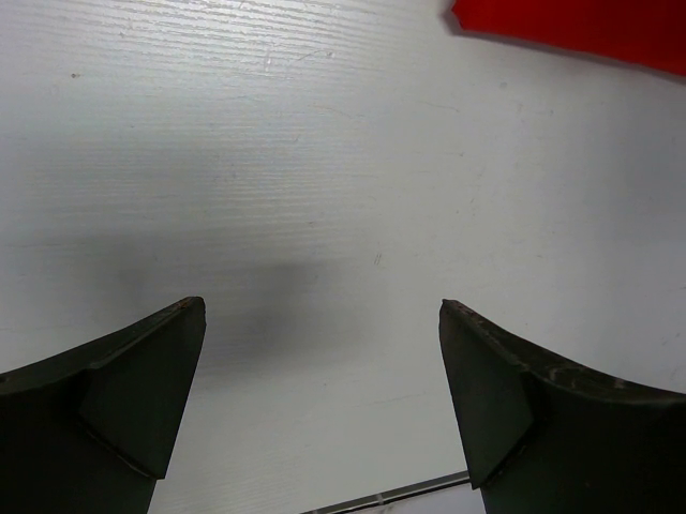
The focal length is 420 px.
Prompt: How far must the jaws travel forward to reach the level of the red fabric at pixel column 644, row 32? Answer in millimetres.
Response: 176 millimetres

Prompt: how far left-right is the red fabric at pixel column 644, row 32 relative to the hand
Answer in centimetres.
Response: right 18.4 centimetres

